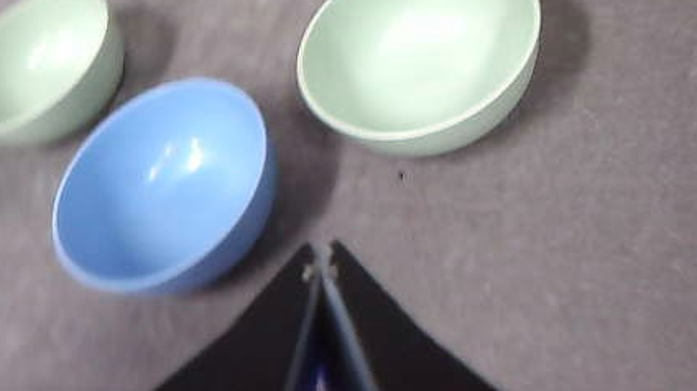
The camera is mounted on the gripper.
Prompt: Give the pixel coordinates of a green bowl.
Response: (423, 50)

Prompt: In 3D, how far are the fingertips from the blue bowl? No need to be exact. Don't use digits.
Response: thirty-five centimetres

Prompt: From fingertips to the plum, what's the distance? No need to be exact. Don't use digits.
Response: not in frame

